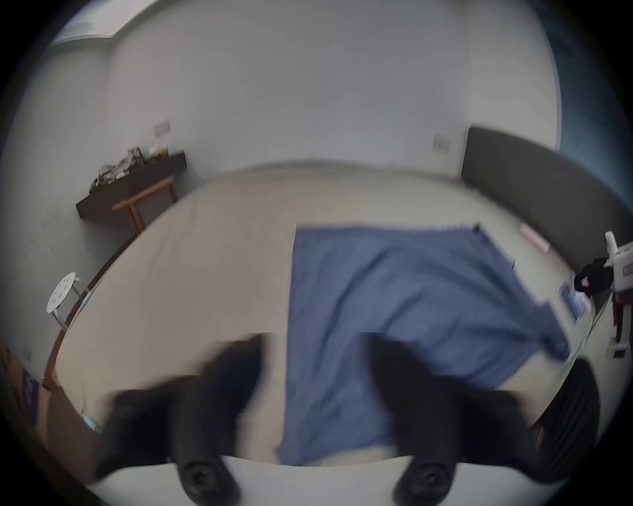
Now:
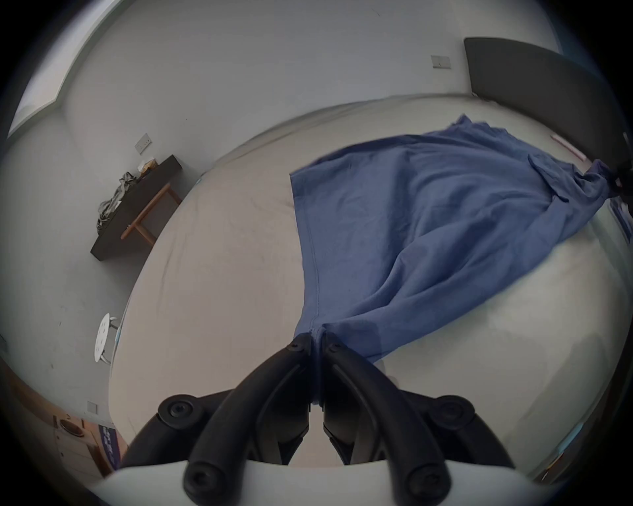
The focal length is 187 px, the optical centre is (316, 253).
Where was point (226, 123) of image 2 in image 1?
[241, 144]
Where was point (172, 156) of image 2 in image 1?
[183, 152]
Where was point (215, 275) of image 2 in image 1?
[205, 281]
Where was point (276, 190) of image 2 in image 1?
[268, 229]
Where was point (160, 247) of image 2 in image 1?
[151, 236]
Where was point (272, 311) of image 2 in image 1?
[248, 319]
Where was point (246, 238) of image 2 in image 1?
[237, 261]
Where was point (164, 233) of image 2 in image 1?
[157, 225]
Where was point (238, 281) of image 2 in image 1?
[225, 291]
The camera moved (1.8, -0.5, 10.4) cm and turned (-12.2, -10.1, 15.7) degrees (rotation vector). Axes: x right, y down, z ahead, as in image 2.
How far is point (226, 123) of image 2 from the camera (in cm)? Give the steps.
Match in image 1: (241, 144)
Lens distortion: too large to triangulate
Depth by eye ≈ 91.6 cm
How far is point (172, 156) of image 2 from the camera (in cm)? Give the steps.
Match in image 1: (183, 152)
Lens distortion: too large to triangulate
Depth by eye ≈ 97.1 cm
